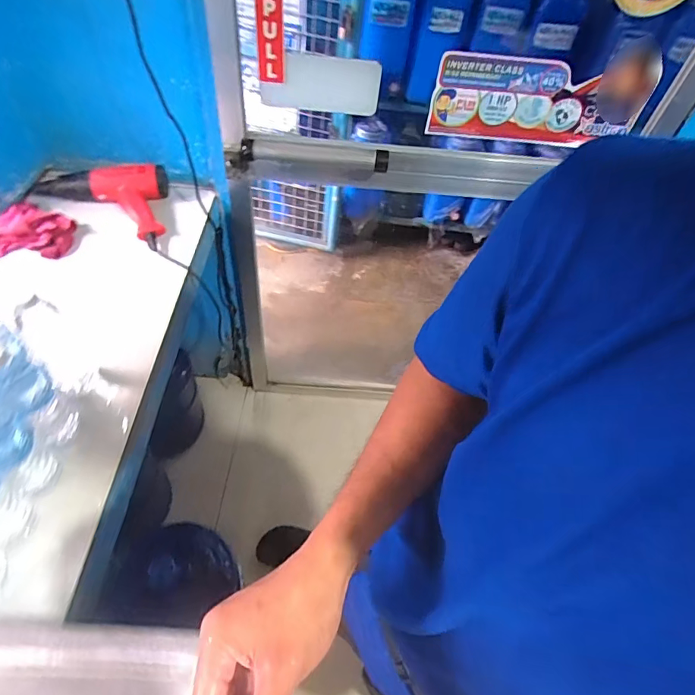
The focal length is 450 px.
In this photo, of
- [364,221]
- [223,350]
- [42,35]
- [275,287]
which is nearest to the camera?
[42,35]

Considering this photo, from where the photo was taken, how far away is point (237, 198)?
1089 millimetres

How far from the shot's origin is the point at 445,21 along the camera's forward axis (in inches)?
92.68

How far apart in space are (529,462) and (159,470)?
4.678 feet

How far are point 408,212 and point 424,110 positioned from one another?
54.2cm

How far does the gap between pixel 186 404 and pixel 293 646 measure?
137.6cm

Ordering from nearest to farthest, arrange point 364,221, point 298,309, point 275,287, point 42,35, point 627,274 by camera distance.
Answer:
point 627,274 → point 42,35 → point 298,309 → point 275,287 → point 364,221

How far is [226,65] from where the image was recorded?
87.1 centimetres

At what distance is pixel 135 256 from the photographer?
36.55 inches

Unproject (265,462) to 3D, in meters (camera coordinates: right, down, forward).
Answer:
(-0.293, 0.408, 1.633)

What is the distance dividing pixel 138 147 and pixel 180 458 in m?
0.96

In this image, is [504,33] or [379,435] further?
[504,33]

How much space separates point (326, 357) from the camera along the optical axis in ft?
5.99

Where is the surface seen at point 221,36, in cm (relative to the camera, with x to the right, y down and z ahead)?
(-24.0, -59.0, 83.1)

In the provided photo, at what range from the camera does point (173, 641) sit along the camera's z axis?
1.677 ft

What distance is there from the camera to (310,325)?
2.07 m

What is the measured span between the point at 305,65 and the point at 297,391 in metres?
1.17

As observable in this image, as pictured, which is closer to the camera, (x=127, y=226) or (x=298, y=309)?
(x=127, y=226)

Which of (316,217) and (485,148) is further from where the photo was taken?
(316,217)

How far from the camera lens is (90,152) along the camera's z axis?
103.4 cm

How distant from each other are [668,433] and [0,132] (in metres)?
1.28

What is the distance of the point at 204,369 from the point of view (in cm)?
174.2

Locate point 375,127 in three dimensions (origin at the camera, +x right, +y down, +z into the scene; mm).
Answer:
(153, -1196, 2430)
